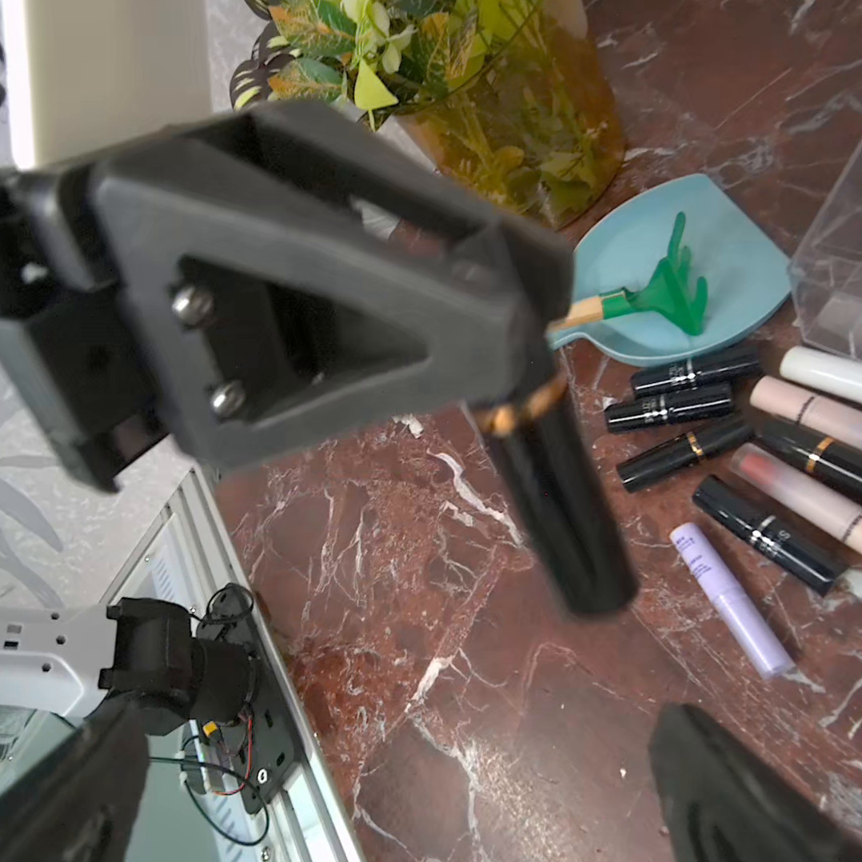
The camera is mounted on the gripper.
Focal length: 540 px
1. How far across, left or right, is the teal dish at x=740, y=265 from the jaws, in metres? Leave out the unit. Count left as positive.
-0.235
2. How far are the tips of the gripper jaws from the green toy rake at x=668, y=290, in metres? Leave out the unit.
0.380
3. how far ahead along the gripper direction is the teal dish at x=740, y=265
In metres, please. Leave out the unit.
0.315
